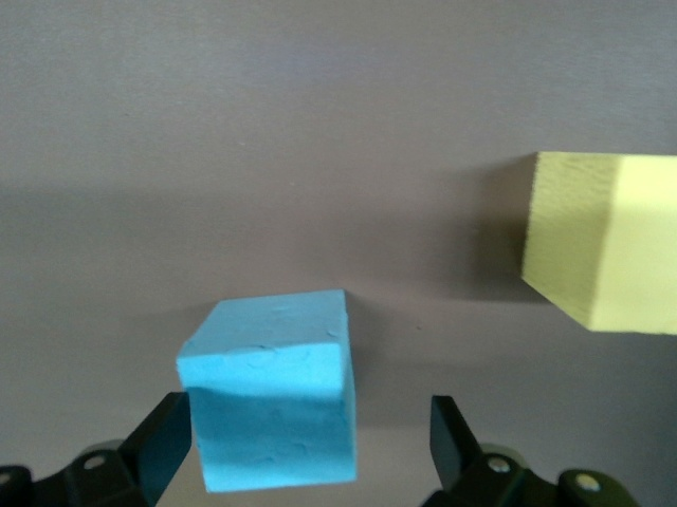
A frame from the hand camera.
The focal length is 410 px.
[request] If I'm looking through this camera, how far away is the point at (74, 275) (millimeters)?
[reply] 199 mm
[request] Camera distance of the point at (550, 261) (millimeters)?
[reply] 166 mm
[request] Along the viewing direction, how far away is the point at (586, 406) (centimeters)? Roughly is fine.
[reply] 21 cm
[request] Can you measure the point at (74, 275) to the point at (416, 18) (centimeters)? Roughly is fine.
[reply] 20 cm
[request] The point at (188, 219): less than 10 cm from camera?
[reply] No
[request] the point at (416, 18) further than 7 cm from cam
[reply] Yes
